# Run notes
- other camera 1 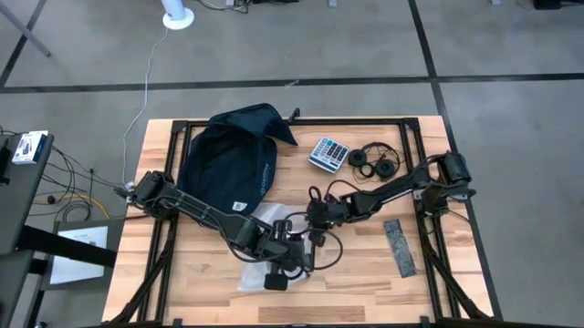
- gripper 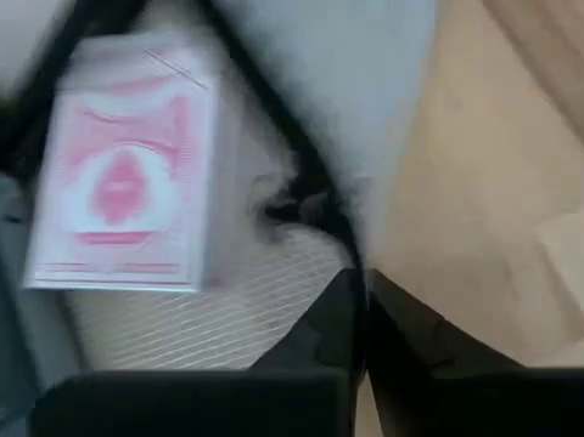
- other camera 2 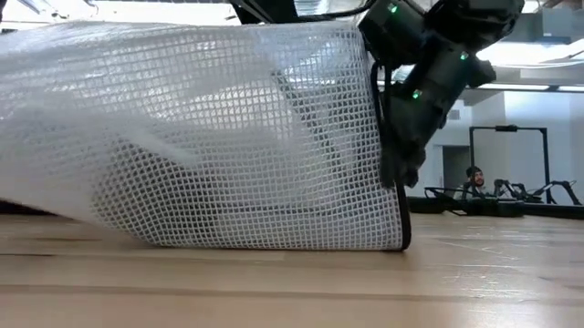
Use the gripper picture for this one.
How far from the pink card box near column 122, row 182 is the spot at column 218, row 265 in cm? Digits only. 4.3
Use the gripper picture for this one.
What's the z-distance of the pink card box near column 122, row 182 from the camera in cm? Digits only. 13.7
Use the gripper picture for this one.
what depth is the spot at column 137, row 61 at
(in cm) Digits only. 14.6
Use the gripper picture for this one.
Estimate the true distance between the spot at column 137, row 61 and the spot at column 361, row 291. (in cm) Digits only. 11.7
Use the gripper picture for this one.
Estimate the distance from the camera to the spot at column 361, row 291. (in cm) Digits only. 8.8
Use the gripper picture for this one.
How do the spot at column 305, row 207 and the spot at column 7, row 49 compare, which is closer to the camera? spot at column 305, row 207
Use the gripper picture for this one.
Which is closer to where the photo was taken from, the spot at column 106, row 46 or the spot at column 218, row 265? spot at column 218, row 265
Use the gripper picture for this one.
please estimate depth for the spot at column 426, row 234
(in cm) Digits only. 11.8
